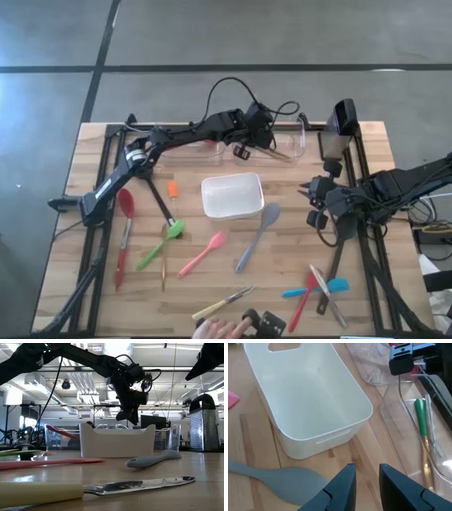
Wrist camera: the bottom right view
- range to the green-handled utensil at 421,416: 430 mm
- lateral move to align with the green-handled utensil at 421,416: Right: 136 mm
